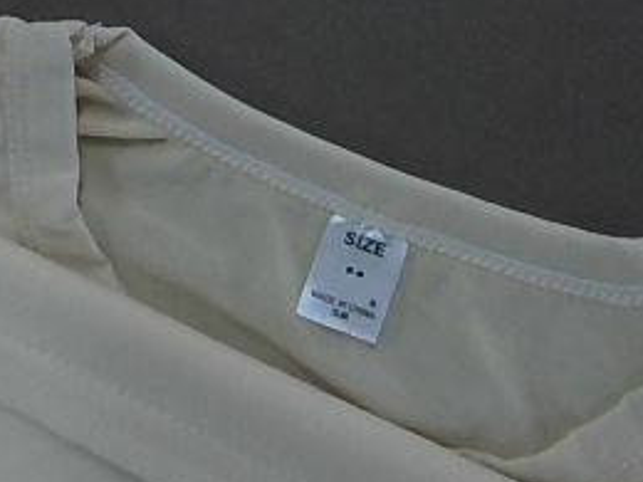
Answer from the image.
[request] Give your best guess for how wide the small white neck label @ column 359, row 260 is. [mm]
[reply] Around 21mm across.
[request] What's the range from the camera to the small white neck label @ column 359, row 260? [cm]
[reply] Estimated at 27.9cm.
